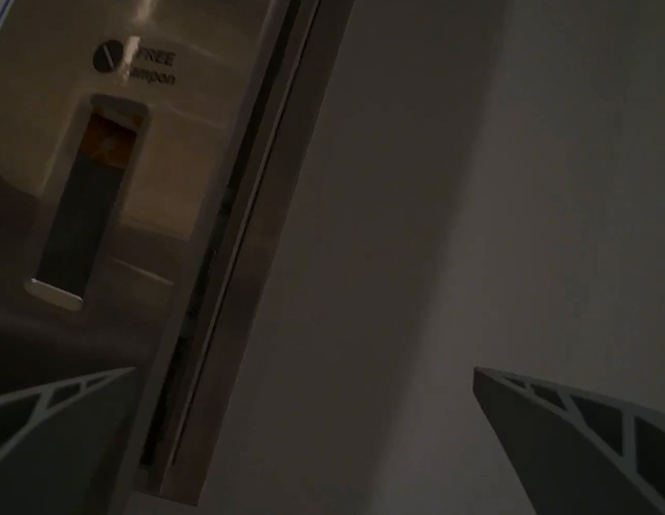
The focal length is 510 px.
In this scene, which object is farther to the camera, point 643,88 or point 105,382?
point 643,88

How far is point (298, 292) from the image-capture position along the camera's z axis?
0.370 m

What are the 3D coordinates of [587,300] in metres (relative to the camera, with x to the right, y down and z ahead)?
(0.211, 0.036, 0.415)

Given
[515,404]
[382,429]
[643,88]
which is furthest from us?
[643,88]

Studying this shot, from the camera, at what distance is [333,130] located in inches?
14.97

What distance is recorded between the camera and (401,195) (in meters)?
0.389

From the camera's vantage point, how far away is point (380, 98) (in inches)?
15.30

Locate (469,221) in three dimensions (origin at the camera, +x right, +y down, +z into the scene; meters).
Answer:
(0.108, -0.028, 0.399)

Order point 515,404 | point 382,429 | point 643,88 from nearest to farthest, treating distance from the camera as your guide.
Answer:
point 515,404, point 382,429, point 643,88

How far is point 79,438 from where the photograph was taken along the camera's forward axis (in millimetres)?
88

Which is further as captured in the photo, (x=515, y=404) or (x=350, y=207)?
(x=350, y=207)

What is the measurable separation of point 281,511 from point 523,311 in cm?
24.1

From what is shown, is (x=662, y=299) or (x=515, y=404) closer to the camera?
(x=515, y=404)

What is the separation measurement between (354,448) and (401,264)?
0.142 m

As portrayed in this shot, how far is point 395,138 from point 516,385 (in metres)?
0.315

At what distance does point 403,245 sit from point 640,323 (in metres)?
0.212

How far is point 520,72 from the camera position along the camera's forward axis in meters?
0.414

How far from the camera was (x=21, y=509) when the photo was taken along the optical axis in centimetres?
7.0

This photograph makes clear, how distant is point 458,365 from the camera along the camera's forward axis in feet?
1.290

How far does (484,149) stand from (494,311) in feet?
0.426

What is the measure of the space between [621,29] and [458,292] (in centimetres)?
29.4

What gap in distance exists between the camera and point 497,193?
15.96 inches

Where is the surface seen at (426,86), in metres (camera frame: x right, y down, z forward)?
(0.075, -0.136, 0.397)
